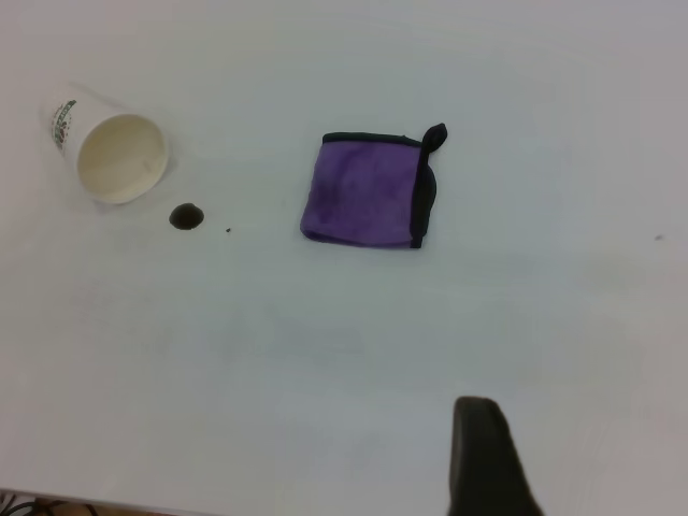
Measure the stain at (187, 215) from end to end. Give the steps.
True span ≈ 2.6 cm
Edge pixels: (176, 227), (196, 207)
Apparent span = √((196 − 176)² + (227 − 207)²) = 28 px
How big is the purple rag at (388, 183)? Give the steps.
True span ≈ 11.4 cm
Edge pixels: (315, 169), (435, 193)
Apparent span = √((435 − 315)² + (193 − 169)²) = 122 px
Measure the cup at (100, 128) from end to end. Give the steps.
True span ≈ 11.6 cm
Edge pixels: (69, 84), (144, 190)
Apparent span = √((144 − 69)² + (190 − 84)²) = 130 px
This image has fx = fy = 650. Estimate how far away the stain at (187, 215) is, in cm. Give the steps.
Depth = focal length × true span / apparent span = 650 × 2.6 / 28 = 60.4 cm
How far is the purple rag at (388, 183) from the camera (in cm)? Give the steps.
Depth = focal length × true span / apparent span = 650 × 11.4 / 122 = 60.7 cm
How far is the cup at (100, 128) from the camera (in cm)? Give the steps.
Depth = focal length × true span / apparent span = 650 × 11.6 / 130 = 58.0 cm
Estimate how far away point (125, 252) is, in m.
0.59
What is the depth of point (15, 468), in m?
0.49
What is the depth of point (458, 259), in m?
0.56
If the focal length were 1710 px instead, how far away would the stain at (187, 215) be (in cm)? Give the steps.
Depth = focal length × true span / apparent span = 1710 × 2.6 / 28 = 158.8 cm
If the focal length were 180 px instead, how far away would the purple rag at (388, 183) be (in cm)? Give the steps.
Depth = focal length × true span / apparent span = 180 × 11.4 / 122 = 16.8 cm
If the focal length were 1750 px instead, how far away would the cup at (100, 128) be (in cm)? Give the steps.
Depth = focal length × true span / apparent span = 1750 × 11.6 / 130 = 156.2 cm
